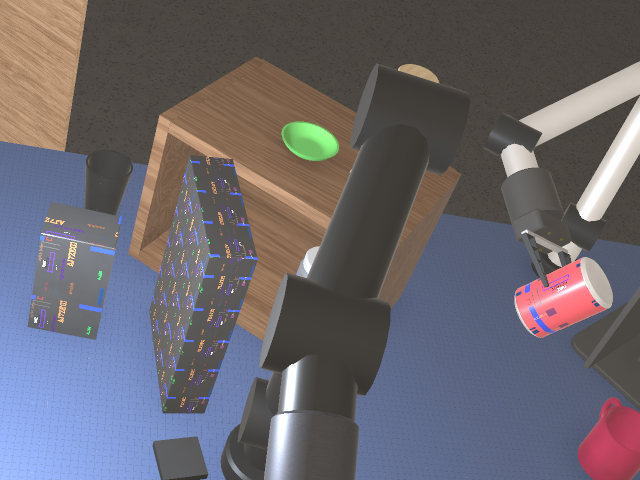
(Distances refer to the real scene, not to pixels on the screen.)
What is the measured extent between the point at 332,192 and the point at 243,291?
214 millimetres

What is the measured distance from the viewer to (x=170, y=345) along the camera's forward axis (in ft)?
3.82

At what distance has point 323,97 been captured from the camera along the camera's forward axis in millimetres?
1372

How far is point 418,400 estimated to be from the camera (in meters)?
1.33

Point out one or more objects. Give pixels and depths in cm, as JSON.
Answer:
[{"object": "bowl", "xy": [310, 141], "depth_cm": 127.1}, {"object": "can", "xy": [563, 297], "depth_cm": 122.2}]

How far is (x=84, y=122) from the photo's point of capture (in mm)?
2730

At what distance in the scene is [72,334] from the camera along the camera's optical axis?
123.2cm

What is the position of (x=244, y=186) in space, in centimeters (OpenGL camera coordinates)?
(-12.3, 8.7, -153.2)

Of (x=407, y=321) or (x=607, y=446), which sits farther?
(x=407, y=321)

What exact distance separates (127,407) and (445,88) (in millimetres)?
600

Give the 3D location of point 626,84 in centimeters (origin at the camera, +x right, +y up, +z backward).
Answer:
(46.5, 23.6, -142.7)

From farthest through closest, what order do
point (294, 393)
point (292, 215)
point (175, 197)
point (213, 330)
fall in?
point (292, 215) > point (175, 197) > point (213, 330) > point (294, 393)

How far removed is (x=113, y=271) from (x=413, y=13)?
2.86m

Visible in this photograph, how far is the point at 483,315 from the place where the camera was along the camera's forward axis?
1.51 metres

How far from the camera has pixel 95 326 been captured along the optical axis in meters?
1.22

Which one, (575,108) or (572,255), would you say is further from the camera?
(572,255)

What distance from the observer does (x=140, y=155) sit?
8.835ft

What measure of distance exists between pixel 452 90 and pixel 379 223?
0.495 feet
